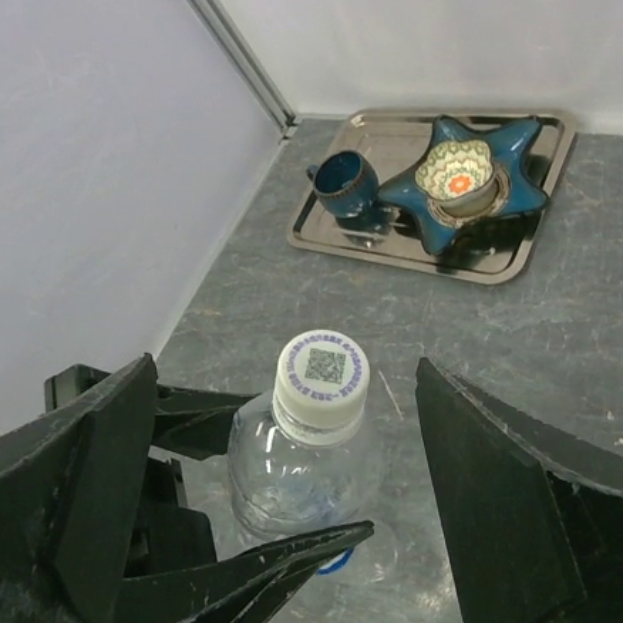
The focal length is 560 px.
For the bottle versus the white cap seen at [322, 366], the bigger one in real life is the bottle.
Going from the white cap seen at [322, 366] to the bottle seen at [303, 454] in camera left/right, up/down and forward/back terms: 5 mm to the left, 36 mm down and 26 mm forward.
